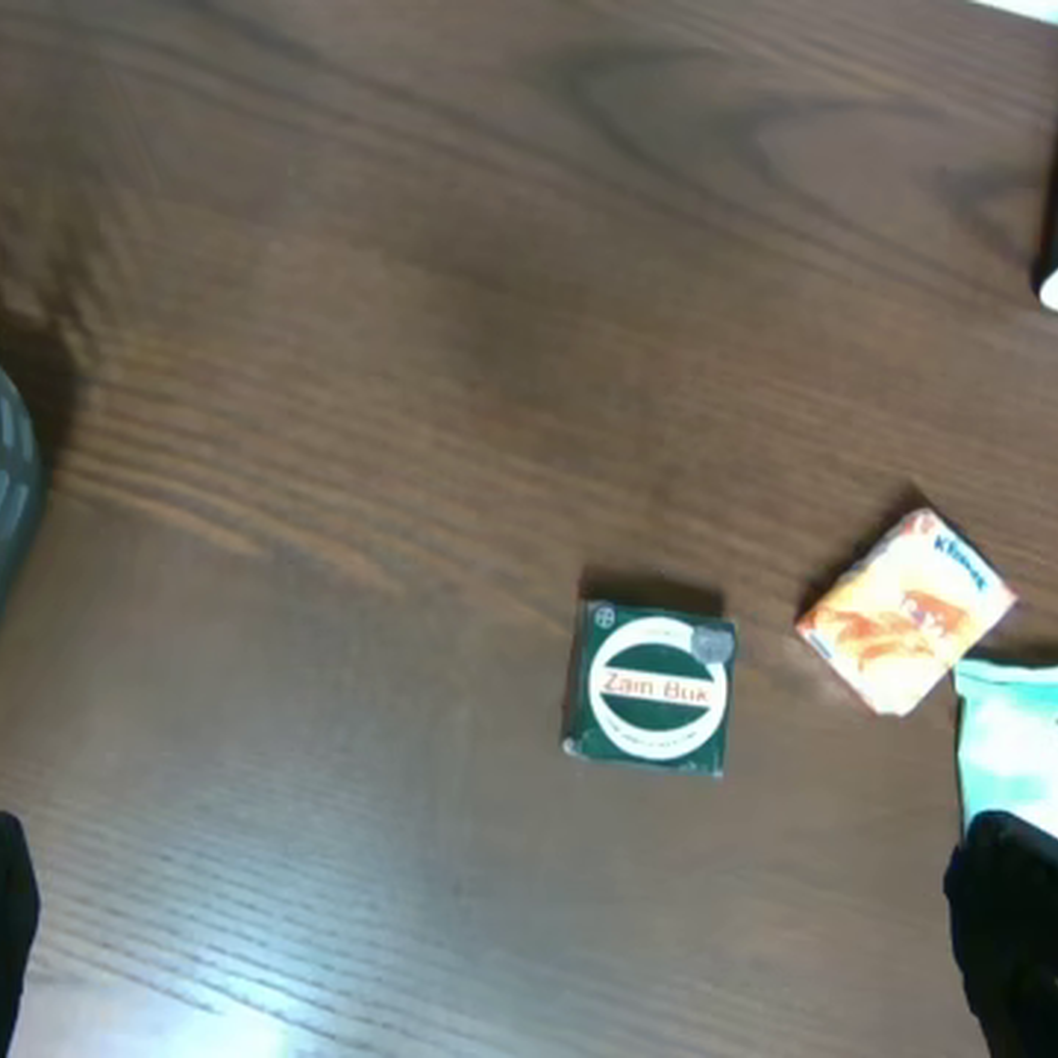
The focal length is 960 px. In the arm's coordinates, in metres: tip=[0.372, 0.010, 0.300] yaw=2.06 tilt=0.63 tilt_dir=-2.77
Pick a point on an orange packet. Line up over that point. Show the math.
Orange packet: pixel (909, 606)
Going straight down, the gripper lands at: (414, 734)
Gap right in the image ~ 0.200 m
Gap up in the image ~ 0.054 m
Image right, in the arm's axes = (cos(yaw), sin(yaw)) = (cos(2.06), sin(2.06)) = (-0.470, 0.883)
Image up, in the arm's axes = (-sin(yaw), cos(yaw)) = (-0.883, -0.470)
Move = gap right * image right + gap up * image up = 0.200 * (-0.470, 0.883) + 0.054 * (-0.883, -0.470) = (-0.142, 0.151) m
Target = tip + move = (0.372, 0.010) + (-0.142, 0.151) = (0.230, 0.161) m
Distance to move = sqrt((-0.142)**2 + 0.151**2) = 0.207 m
Lined up to begin with (within 0.02 m)? 0.207 >= 0.02, so no
